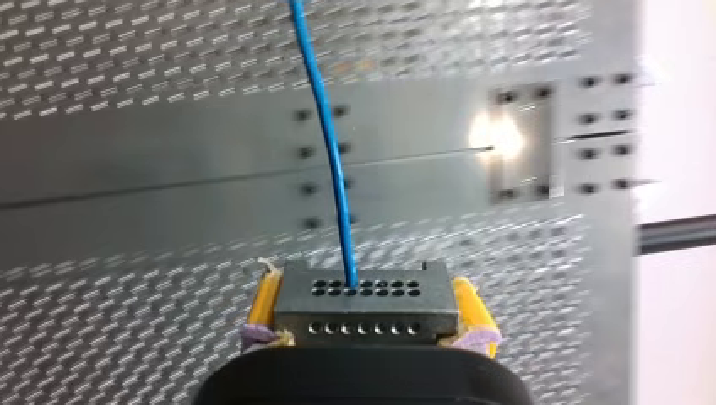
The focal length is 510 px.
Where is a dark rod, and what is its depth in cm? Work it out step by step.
Location: (679, 233)
Edges: (675, 219), (679, 248)
Apparent size = √((679 − 675)² + (248 − 219)²) = 29 px
True size ≈ 2.8 cm
Depth = focal length × true size / apparent size = 510 × 2.8 / 29 = 49.2 cm
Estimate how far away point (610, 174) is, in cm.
44.4
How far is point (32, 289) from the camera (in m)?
0.425
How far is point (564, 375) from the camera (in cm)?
47.2
